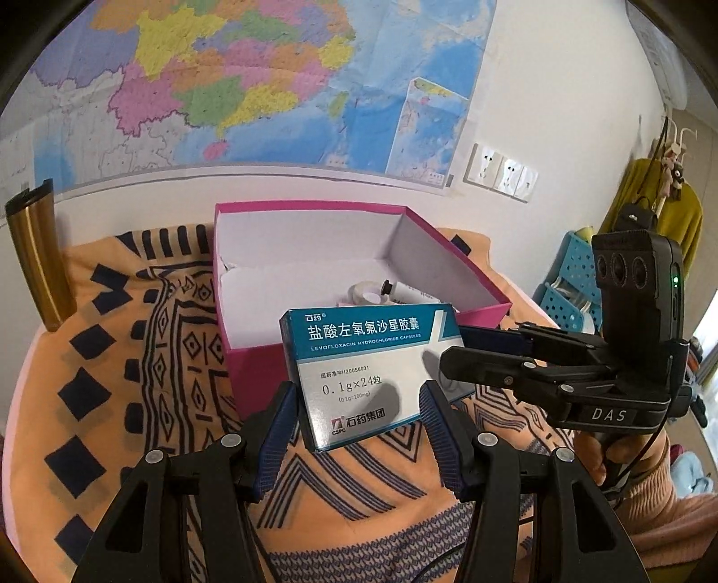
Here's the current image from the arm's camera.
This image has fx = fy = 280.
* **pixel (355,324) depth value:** 135 mm
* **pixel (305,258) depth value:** 410 mm
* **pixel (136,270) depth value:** 299 mm
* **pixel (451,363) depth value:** 139 mm
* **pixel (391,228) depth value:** 439 mm
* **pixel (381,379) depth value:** 131 mm
